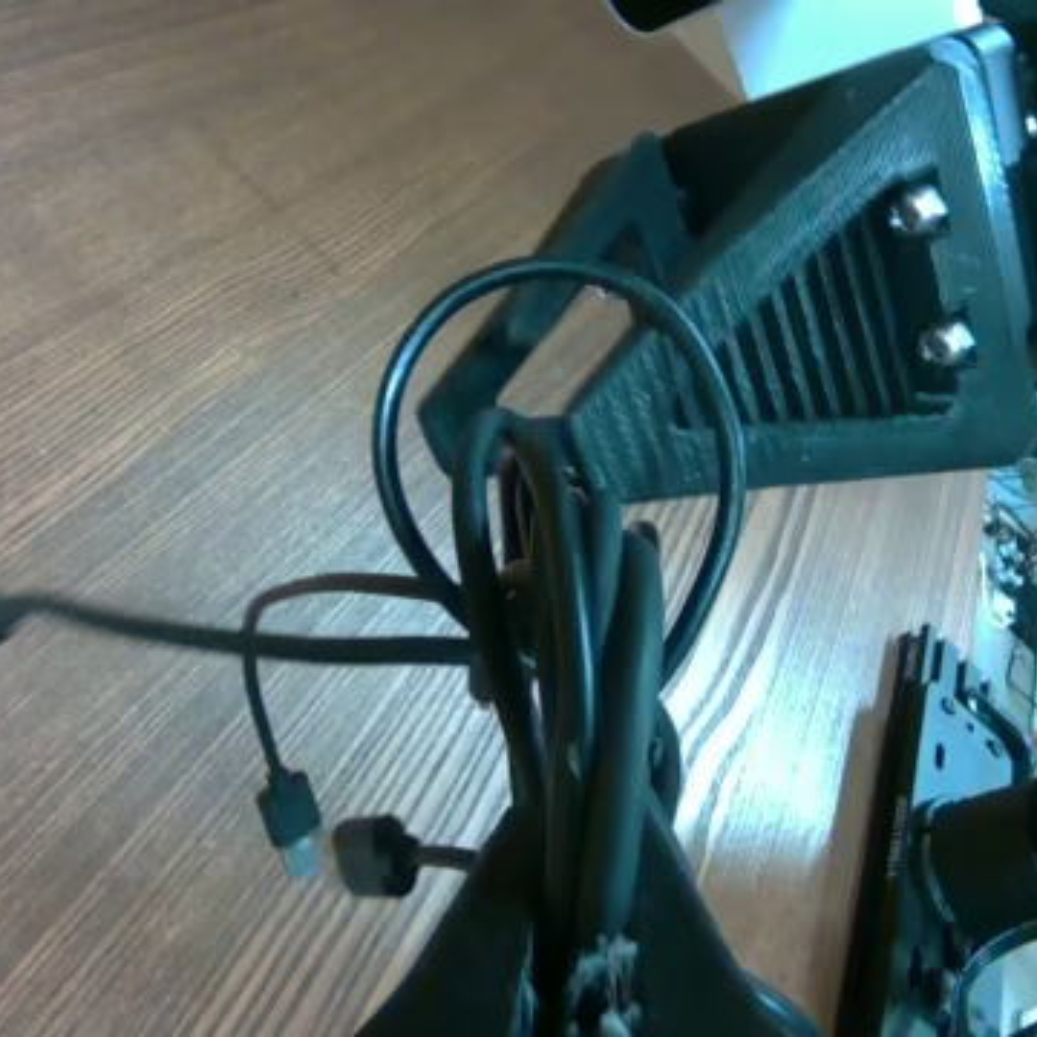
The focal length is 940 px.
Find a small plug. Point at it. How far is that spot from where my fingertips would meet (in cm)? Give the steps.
Where the fingertips would meet: pixel (576, 851), depth: about 9.5 cm
Small plug: pixel (286, 802), depth: about 29.4 cm
Ahead = object depth - fingertip depth = 29.4 - 9.5 = 19.9 cm
Right of the fingertips: about -9.3 cm
Down from the fingertips: about 5.5 cm
Distance = sqrt(ahead^2 + right^2 + down^2) = sqrt(19.9^2 + (-9.3)^2 + 5.5^2) = 22.6 cm
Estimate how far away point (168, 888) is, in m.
0.26
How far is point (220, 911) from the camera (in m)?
0.27
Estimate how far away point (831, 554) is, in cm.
53.8
